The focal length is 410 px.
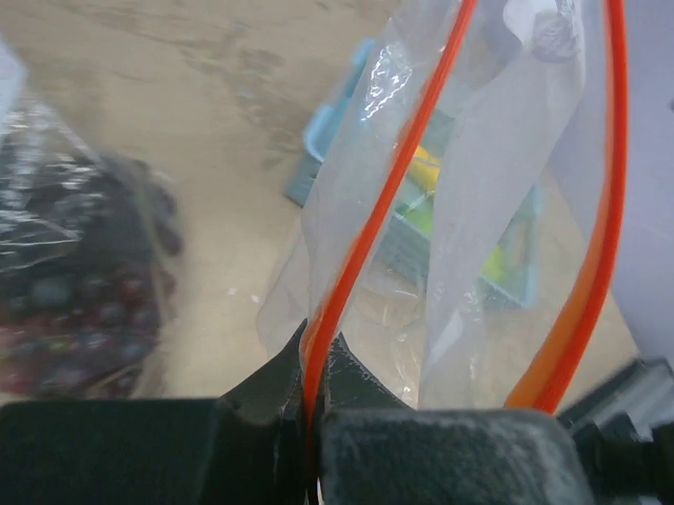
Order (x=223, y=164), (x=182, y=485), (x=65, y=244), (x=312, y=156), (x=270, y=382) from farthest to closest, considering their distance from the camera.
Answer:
1. (x=223, y=164)
2. (x=312, y=156)
3. (x=65, y=244)
4. (x=270, y=382)
5. (x=182, y=485)

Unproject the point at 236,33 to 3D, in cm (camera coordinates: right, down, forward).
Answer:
(-12.5, -26.4, 48.0)

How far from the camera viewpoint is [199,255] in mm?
360

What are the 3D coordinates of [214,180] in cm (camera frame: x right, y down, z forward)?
(-12.4, -7.3, 39.4)

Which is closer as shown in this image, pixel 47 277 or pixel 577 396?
pixel 47 277

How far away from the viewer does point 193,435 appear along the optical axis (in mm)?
33

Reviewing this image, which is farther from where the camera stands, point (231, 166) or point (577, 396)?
point (577, 396)

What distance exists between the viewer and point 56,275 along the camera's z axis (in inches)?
8.21

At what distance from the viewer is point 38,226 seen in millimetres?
193

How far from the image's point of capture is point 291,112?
1.566ft

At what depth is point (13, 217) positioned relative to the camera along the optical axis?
0.19m

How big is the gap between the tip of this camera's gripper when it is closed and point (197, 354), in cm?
21.8

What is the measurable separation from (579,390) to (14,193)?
644 mm

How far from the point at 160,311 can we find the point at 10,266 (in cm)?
8.0

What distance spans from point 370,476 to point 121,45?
481mm

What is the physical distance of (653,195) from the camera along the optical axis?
0.67m

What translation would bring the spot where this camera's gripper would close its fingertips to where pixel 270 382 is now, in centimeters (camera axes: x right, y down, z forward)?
(-0.7, 0.2, -6.0)

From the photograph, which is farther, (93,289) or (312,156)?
(312,156)

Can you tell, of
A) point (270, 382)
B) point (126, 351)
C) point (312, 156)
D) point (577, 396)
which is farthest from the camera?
point (577, 396)

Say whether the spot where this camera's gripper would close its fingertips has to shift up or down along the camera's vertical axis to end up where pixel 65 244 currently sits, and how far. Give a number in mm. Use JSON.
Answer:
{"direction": "up", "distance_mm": 31}

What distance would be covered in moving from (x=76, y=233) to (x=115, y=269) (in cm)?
3.2

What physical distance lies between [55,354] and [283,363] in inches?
6.69

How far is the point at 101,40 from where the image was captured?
15.25 inches

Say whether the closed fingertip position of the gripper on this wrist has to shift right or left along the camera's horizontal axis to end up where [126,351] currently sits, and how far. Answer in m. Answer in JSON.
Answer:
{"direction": "left", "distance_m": 0.111}

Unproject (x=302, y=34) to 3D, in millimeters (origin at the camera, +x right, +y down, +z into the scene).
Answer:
(-53, -295, 539)

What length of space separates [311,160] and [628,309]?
0.67 metres

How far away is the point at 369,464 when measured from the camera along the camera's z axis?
32 millimetres
